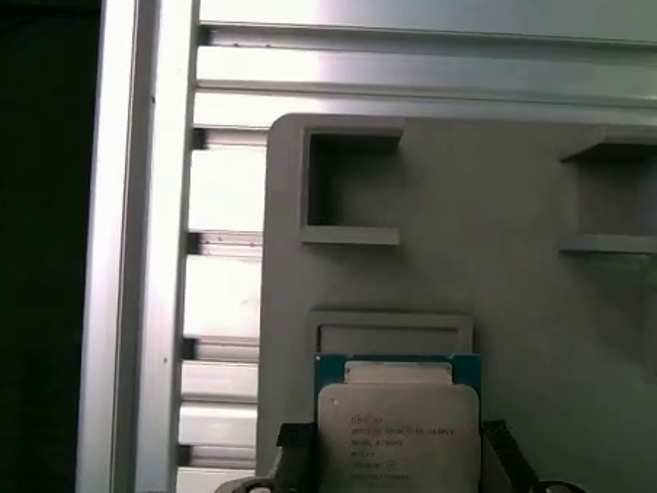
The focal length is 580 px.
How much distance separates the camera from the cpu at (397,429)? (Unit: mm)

152 mm

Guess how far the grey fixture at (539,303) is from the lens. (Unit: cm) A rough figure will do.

21 cm

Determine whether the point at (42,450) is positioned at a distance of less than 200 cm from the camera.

yes

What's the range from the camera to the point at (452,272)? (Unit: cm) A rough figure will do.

21 cm

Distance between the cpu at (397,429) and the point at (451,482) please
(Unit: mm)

20 mm

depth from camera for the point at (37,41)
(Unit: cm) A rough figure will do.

107 cm

